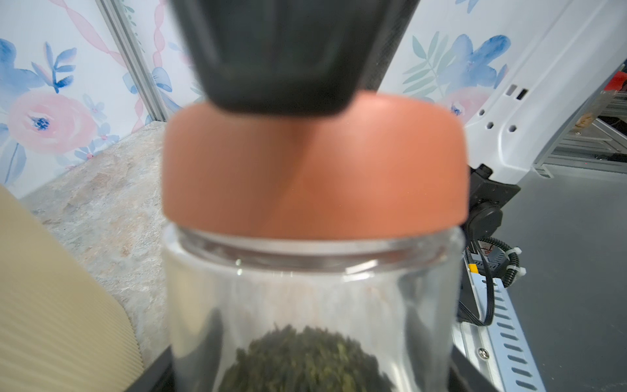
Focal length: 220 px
Compared with the spot at (552, 125), is the spot at (460, 327) farther from the camera?
a. No
b. Yes

b

So which is further, the spot at (64, 353) or the spot at (188, 81)?
a. the spot at (64, 353)
b. the spot at (188, 81)

b

Quick one: depth of the spot at (527, 334)?
a. 963mm
b. 253mm
c. 493mm

b

Between the spot at (527, 334) and the spot at (460, 327), what's the distance?
a. 74mm
b. 40mm

a

Distance of the spot at (434, 325) from the lens?
a. 490mm
b. 249mm

b

dist the spot at (64, 353) to the spot at (350, 287)?
a. 181mm
b. 89mm

a

Is the spot at (350, 287) less than 25mm from the camera?
a. No
b. Yes

a

From the spot at (552, 125), how far is the spot at (188, 81)?
a. 286mm
b. 725mm
c. 179mm
d. 455mm

b

